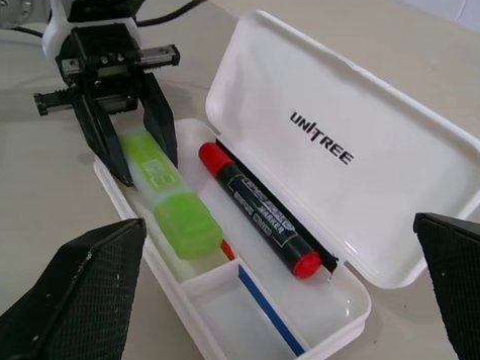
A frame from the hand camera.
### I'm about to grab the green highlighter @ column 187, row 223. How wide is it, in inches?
Somewhere near 1.0 inches.

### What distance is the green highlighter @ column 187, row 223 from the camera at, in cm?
It's roughly 21.8 centimetres from the lens.

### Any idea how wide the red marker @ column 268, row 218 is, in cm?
Probably around 1.6 centimetres.

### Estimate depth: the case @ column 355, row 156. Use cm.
It's roughly 20.6 centimetres from the lens.

